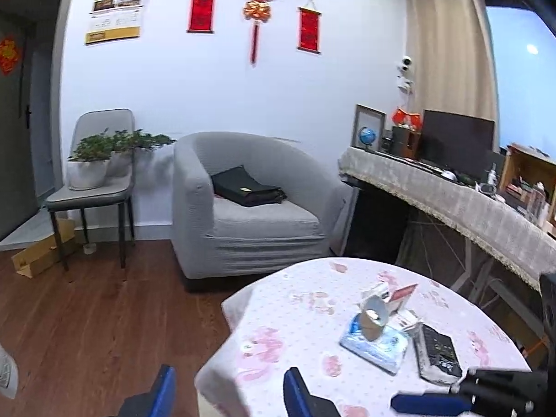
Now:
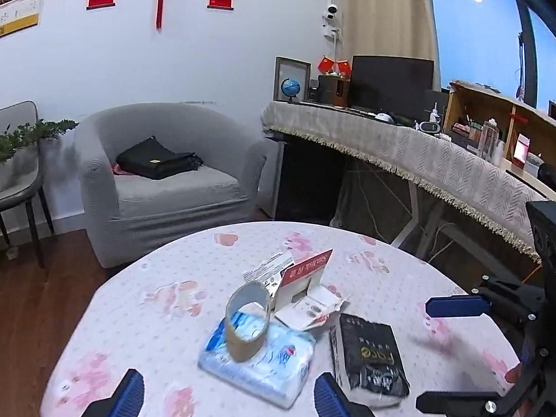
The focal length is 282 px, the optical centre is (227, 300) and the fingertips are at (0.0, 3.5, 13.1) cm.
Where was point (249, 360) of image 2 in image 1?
[375, 341]
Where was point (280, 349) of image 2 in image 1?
[391, 338]
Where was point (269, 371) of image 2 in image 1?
[386, 348]
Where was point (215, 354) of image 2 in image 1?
[354, 336]
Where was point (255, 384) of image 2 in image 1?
[377, 356]
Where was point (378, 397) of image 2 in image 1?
[444, 374]
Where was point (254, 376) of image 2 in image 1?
[378, 350]
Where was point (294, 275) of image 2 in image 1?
[396, 296]
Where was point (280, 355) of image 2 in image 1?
[391, 340]
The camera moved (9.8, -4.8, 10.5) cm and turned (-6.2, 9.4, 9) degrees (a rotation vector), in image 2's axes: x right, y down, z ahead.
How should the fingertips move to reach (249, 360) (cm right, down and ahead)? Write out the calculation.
In image 1: (375, 341)
Lens distortion: too large to triangulate
Depth by eye ≈ 18.4 cm
Right of the camera = (x − centre x) × depth ÷ focal length = (249 − 227) × 18.4 ÷ 282 = 1.4 cm
Down from the camera = (y − centre y) × depth ÷ focal length = (360 − 300) × 18.4 ÷ 282 = 3.9 cm
Offset = (right, down, depth) − fingertips = (1.4, 3.9, 18.4) − (0.0, 3.5, 13.1) = (1.4, 0.4, 5.3) cm
Between the fingers? no
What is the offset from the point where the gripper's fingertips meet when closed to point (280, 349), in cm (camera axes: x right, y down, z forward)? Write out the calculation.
In image 1: (391, 338)
Lens distortion: large, but it has little effect on this depth
Corrected for the turn = (391, 338) rotated by (6.2, -9.4, -9) degrees = (335, 285)
Shift in y = 285 − 349 = -64 px
Pixels from centre = 285 − 300 = -15 px
Depth = (focal length × move down − pixels from centre × move ahead) ÷ shift = (282 × (-4.8) − (-15) × 10.5) ÷ (-64) = (-1353.6 − (-157.5)) ÷ (-64) = -1196.1 ÷ (-64) = 18.7 cm
Right of the camera = (x − centre x) × depth ÷ focal length = (280 − 227) × 18.7 ÷ 282 = 3.5 cm
Down from the camera = (y − centre y) × depth ÷ focal length = (349 − 300) × 18.7 ÷ 282 = 3.2 cm
Offset = (right, down, depth) − fingertips = (3.5, 3.2, 18.7) − (0.0, 3.5, 13.1) = (3.5, -0.3, 5.6) cm
Between the fingers? no
